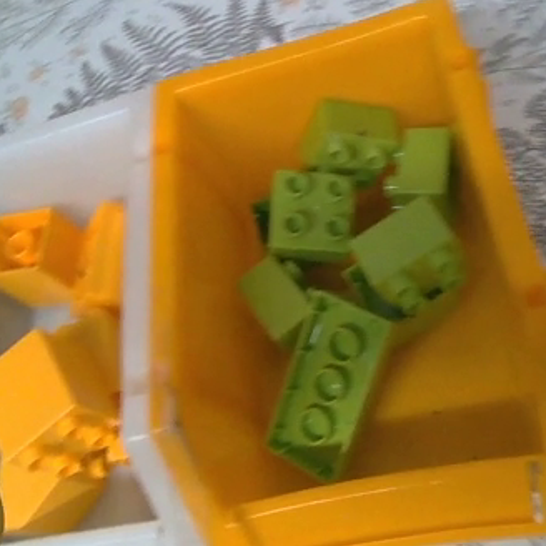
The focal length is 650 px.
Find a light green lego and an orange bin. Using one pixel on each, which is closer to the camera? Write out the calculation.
Light green lego: at (352, 138), depth ~ 26.0 cm
Orange bin: at (470, 446), depth ~ 23.5 cm
Comparison: 23.5 < 26.0
Answer: orange bin
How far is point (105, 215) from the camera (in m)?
0.30
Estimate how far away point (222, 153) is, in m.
0.28
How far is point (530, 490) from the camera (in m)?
0.19
